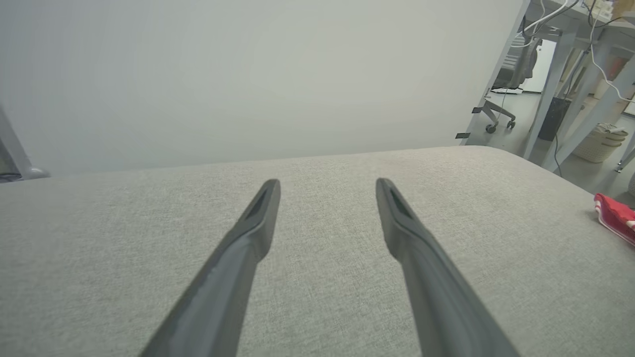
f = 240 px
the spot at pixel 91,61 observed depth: 42.4 cm.
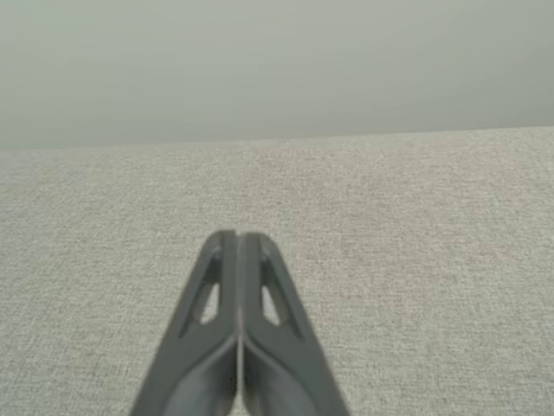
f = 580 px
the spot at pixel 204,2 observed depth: 62.7 cm.
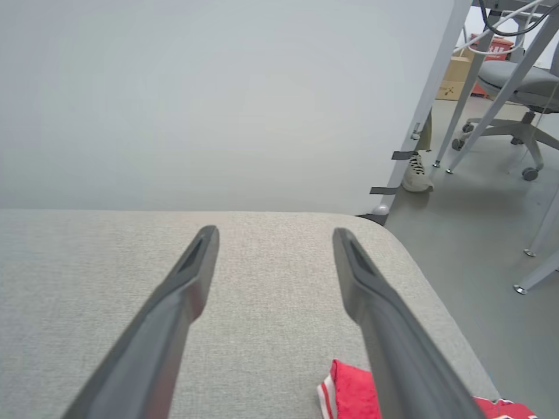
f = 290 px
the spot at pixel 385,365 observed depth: 6.6 cm.
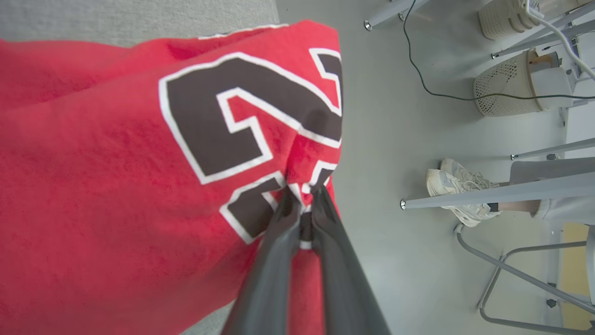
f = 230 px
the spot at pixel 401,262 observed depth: 81.1 cm.
